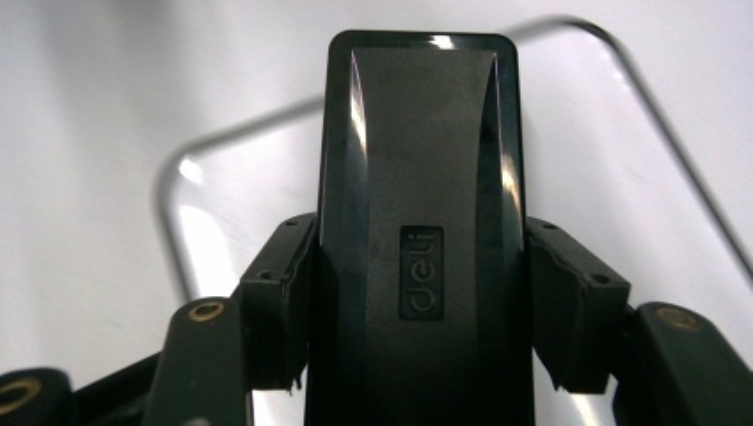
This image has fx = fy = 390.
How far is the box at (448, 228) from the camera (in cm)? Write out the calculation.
True size ≈ 4.3 cm
Opposite edges: (320, 228), (524, 228)
Apparent size = 524 - 320 = 204 px
Depth = focal length · true size / apparent size = 390 · 4.3 / 204 = 8.2 cm
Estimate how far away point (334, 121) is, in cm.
8.5
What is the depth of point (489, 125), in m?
0.08
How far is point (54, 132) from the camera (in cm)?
12.4
